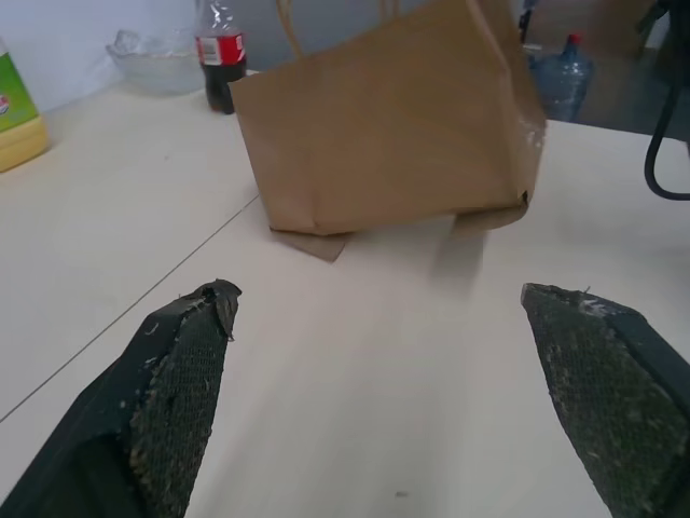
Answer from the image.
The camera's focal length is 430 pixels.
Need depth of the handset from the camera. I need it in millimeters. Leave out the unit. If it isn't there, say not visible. not visible
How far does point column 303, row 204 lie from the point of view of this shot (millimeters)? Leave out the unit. 330
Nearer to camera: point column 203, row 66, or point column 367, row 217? point column 367, row 217
